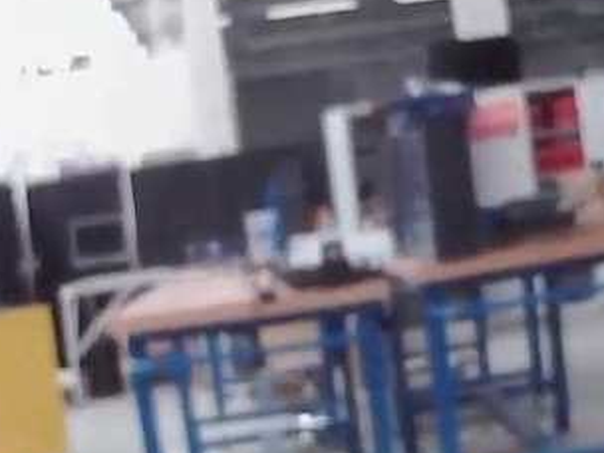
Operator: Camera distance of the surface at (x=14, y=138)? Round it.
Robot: about 8.7 m
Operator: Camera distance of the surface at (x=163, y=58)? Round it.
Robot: about 8.6 m
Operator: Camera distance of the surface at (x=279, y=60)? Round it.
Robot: about 7.1 m
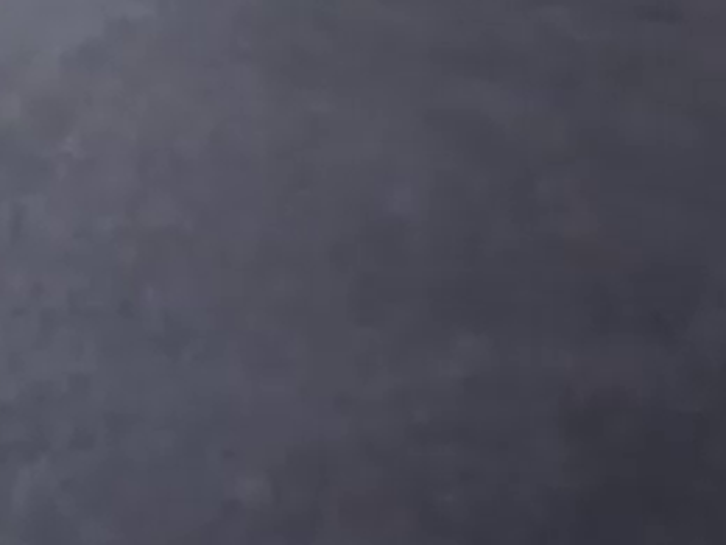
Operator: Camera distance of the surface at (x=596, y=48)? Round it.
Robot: about 0.8 m
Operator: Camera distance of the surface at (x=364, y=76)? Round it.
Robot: about 0.7 m
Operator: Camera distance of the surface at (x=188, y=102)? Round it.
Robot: about 0.7 m
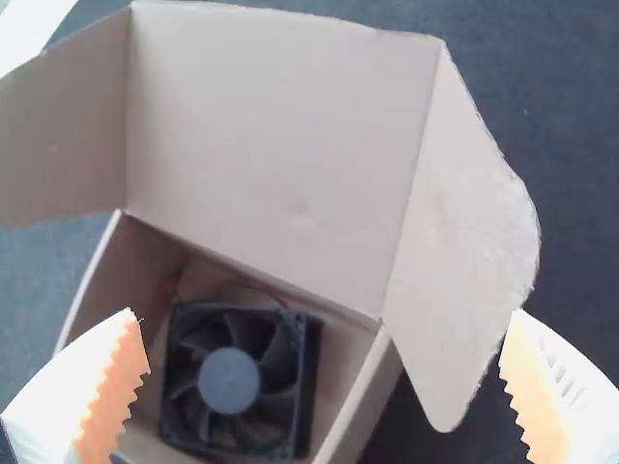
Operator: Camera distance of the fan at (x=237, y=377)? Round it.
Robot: about 0.3 m
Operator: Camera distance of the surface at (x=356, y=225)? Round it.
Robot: about 0.2 m
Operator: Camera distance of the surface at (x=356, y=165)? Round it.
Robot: about 0.2 m
